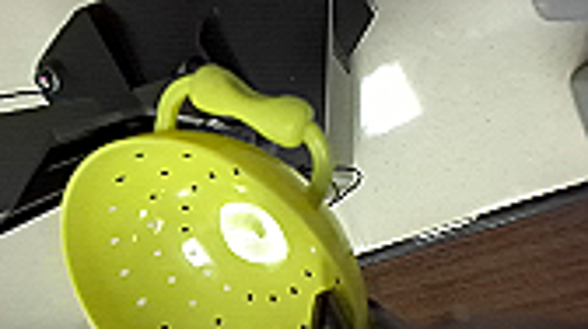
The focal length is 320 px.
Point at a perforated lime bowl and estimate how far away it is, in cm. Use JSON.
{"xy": [211, 236], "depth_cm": 15.8}
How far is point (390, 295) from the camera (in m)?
0.918
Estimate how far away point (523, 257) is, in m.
0.774
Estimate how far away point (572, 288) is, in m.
0.760
